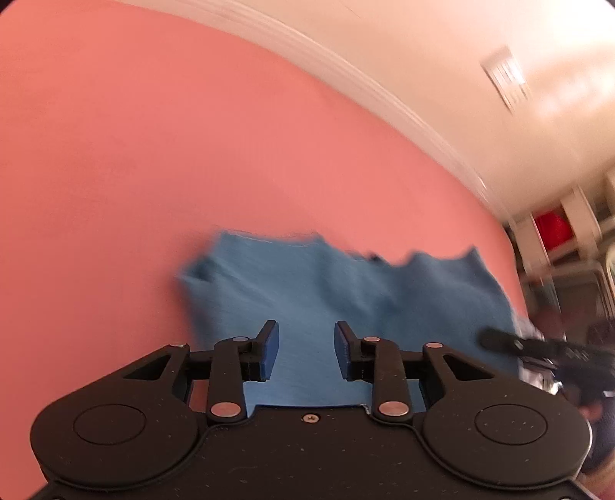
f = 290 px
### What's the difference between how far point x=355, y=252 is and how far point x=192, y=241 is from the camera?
~11.5 centimeters

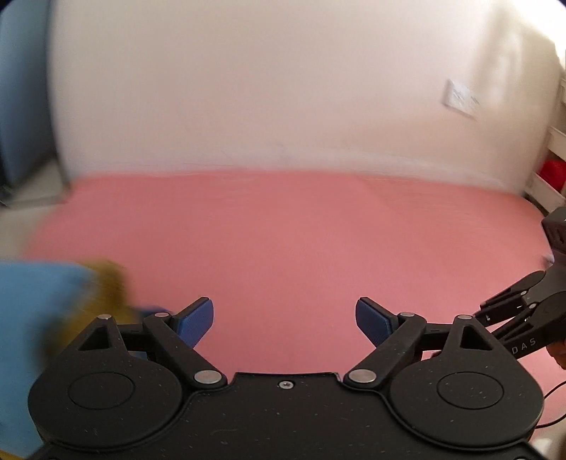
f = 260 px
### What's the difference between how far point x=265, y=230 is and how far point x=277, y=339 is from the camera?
~17.4 centimeters

